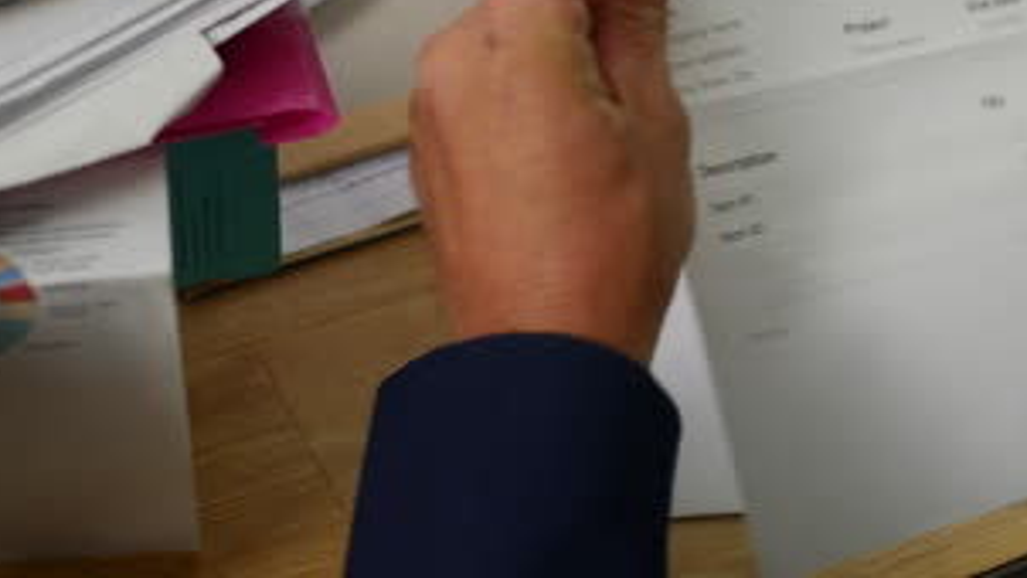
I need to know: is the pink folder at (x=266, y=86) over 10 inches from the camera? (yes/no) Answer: Yes.
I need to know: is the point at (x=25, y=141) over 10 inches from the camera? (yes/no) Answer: Yes.
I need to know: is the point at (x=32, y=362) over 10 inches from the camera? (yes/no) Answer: Yes.
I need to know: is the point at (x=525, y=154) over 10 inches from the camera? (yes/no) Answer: Yes.
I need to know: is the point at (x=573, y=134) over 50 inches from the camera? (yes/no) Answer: No.
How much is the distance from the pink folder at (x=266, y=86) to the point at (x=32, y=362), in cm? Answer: Roughly 12.3 centimeters.
